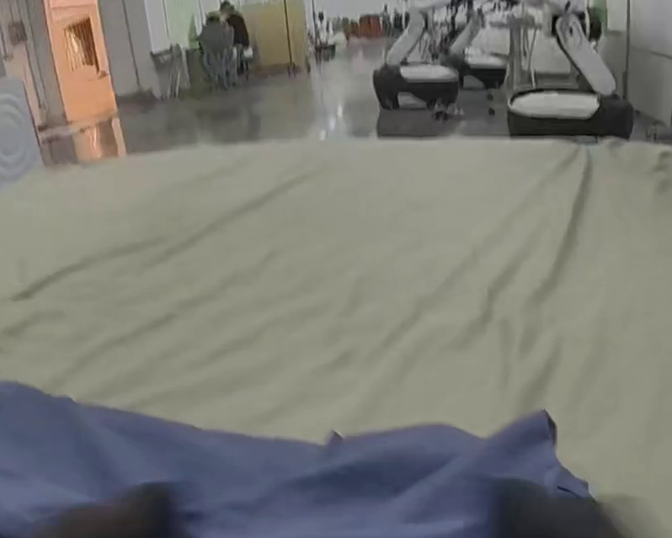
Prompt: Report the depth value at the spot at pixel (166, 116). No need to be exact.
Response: 541 cm

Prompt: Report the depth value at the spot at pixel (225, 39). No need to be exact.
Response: 658 cm

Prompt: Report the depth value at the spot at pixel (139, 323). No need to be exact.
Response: 49 cm

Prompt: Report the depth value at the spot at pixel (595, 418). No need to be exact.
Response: 32 cm

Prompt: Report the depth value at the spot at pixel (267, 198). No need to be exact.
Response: 82 cm

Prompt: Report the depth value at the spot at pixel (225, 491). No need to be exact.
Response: 29 cm

